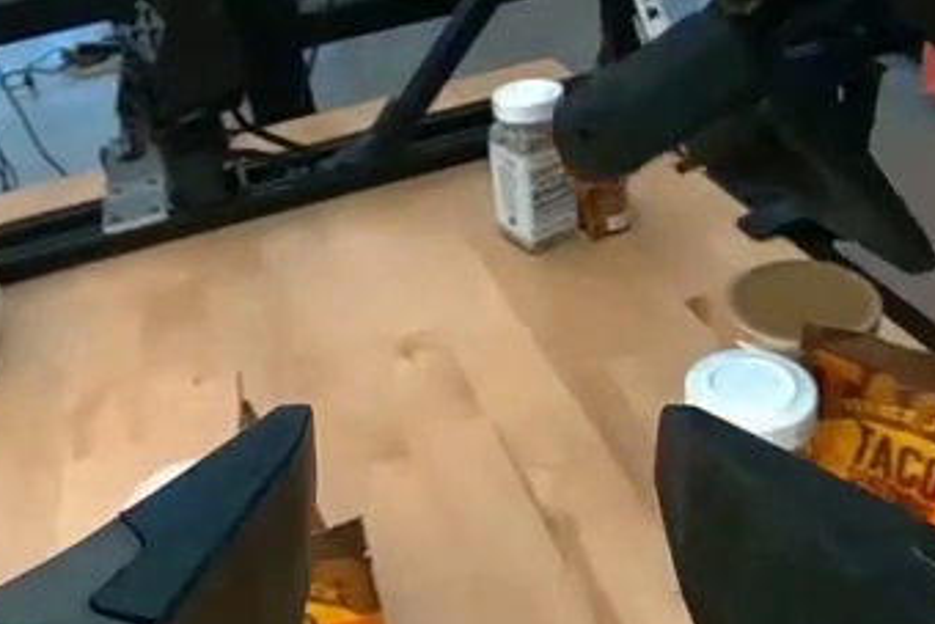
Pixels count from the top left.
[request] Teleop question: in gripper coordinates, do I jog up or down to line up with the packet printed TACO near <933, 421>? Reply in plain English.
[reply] You'd move down.
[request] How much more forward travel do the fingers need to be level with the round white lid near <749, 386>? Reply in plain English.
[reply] Close to 0.19 m.
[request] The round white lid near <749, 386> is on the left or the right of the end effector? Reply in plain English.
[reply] Right!
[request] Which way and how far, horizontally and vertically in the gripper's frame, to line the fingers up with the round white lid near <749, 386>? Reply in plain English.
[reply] Shift 0.11 m right and 0.08 m down.
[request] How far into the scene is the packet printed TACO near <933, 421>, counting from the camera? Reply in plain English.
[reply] 0.30 m.
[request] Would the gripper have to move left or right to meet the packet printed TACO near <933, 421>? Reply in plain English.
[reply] Easy: right.
